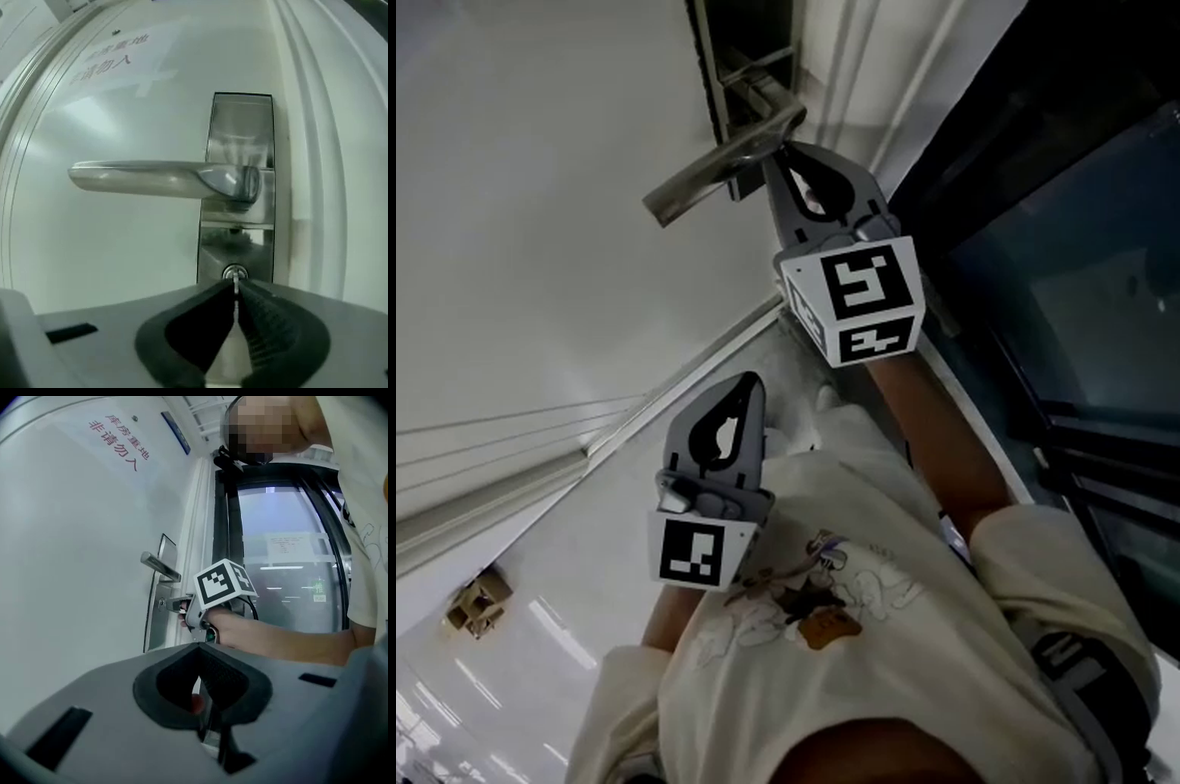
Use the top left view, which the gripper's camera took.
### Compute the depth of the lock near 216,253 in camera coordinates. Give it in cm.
Approximately 12cm.

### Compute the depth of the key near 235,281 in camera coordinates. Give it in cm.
Approximately 10cm.

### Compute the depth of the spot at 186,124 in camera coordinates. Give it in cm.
Approximately 16cm.

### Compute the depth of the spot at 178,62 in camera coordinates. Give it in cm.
Approximately 19cm.

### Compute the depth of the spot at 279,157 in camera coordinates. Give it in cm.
Approximately 12cm.

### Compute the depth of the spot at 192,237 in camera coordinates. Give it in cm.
Approximately 13cm.

